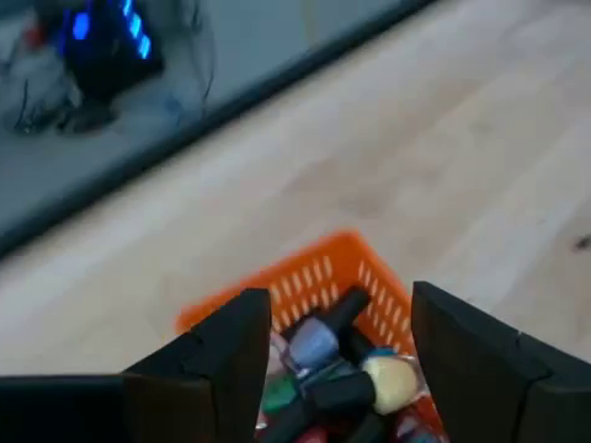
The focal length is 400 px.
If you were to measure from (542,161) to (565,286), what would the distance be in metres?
0.12

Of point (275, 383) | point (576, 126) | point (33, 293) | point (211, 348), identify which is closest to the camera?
point (211, 348)

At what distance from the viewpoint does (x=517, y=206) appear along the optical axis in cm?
29.6

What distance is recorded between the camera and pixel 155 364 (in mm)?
62

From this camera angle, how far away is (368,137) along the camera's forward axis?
1.227 feet

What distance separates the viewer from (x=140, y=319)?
281 millimetres

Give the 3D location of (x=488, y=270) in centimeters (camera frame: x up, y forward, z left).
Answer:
(-3.3, 26.5, -13.0)

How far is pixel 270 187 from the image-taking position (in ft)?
1.15

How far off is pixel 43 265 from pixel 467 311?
13.61 inches

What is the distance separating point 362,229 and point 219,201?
0.13 meters

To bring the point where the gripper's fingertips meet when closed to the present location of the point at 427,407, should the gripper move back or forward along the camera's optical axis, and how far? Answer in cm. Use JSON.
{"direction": "forward", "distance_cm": 8.4}

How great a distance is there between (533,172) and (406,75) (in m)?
0.18

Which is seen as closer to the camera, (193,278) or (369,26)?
(193,278)

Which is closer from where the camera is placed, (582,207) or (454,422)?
(454,422)

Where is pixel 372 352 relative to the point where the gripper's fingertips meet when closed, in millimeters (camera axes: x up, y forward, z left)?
(-49, 101, -29)

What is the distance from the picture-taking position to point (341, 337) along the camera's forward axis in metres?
0.23

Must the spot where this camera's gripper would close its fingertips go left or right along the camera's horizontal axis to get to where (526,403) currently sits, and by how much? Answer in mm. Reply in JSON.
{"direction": "right", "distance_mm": 23}

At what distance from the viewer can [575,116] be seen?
352 millimetres

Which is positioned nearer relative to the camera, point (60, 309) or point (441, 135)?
point (60, 309)

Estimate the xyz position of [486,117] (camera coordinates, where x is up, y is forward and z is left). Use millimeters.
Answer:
(97, 368, -178)

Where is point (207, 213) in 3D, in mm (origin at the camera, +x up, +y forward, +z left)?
(7, 340, 74)

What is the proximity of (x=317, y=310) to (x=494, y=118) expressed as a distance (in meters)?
0.26

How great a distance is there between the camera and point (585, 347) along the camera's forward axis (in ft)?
0.73

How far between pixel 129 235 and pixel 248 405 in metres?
0.29

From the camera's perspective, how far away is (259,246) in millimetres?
308

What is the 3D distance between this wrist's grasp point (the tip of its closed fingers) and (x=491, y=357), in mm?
48

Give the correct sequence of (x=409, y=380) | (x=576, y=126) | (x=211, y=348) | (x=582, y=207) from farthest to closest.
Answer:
(x=576, y=126)
(x=582, y=207)
(x=409, y=380)
(x=211, y=348)
